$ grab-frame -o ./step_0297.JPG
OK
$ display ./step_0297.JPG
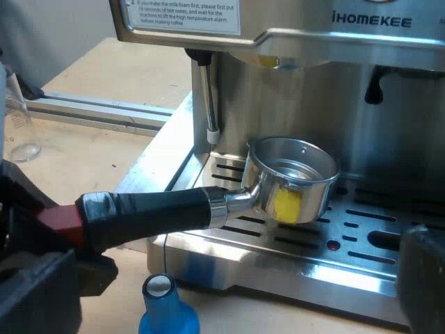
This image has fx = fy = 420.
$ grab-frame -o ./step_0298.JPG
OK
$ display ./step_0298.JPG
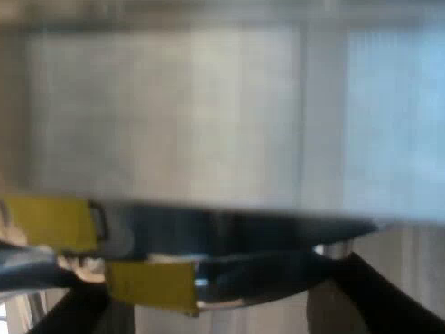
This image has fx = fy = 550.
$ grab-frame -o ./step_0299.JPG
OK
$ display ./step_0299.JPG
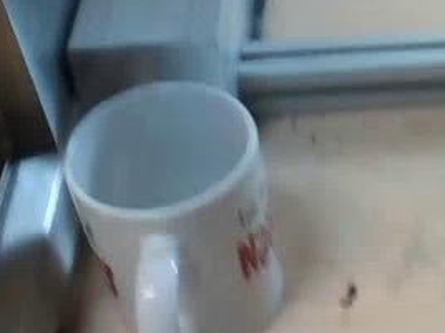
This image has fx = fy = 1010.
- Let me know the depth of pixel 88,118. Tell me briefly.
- Around 44.3 cm.
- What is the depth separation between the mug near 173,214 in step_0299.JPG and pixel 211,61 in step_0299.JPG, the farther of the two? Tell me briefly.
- That's about 11.1 cm.
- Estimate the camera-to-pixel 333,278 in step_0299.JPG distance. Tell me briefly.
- It's 47.8 cm away.
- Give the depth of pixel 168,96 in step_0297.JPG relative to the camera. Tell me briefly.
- 65.9 cm.
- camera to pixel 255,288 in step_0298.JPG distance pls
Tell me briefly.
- 9.3 cm or so.
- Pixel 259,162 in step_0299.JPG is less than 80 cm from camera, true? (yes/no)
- Yes
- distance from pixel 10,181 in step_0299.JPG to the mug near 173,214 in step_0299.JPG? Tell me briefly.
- Estimated: 11.8 cm.
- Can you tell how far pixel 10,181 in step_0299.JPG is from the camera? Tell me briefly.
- 48.2 cm.
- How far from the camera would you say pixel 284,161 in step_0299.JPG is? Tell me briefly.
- About 54.4 cm from the camera.
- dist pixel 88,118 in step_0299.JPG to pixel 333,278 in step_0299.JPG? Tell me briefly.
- Around 13.7 cm.
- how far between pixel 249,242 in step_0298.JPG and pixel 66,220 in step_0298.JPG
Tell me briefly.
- It's about 2.9 cm.
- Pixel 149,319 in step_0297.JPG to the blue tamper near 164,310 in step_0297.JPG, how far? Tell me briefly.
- Best guess: 2.4 cm.
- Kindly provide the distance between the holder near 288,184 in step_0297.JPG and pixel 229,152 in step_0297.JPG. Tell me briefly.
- I get 19.9 cm.
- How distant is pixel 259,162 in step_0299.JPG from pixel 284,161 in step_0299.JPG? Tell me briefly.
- I'd say 12.3 cm.
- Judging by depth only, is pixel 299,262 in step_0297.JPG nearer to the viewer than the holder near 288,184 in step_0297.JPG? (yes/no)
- No
